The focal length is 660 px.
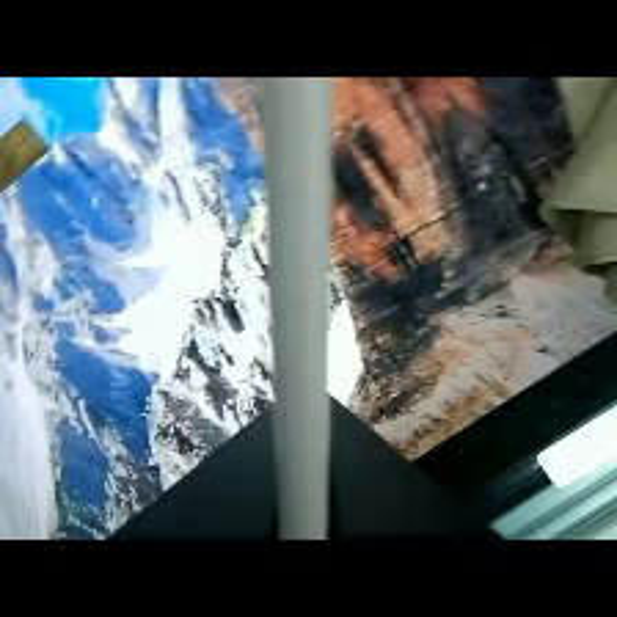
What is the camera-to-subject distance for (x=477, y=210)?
38.6 cm

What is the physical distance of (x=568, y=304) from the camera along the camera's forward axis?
396mm

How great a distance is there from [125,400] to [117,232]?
0.103 metres

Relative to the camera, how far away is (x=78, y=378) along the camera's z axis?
40.5 centimetres

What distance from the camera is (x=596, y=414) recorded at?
0.411 meters

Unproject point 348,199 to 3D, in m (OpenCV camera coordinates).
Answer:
(0.035, -0.069, 0.385)

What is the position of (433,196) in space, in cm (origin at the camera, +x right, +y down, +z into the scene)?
(8.4, -7.1, 38.5)

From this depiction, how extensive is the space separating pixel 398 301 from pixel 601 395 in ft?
0.463

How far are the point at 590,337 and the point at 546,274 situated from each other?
0.049 m

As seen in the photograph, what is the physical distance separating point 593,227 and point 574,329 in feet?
0.206

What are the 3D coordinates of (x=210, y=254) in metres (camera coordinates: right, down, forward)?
(-0.046, -0.038, 0.390)

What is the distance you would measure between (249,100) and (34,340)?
19.1 cm

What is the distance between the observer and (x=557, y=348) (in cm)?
40.3

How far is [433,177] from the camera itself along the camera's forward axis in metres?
0.383

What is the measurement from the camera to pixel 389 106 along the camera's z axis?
37.5cm

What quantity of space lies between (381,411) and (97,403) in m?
0.175

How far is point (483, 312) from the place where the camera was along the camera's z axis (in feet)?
1.307

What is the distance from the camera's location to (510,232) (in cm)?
38.8
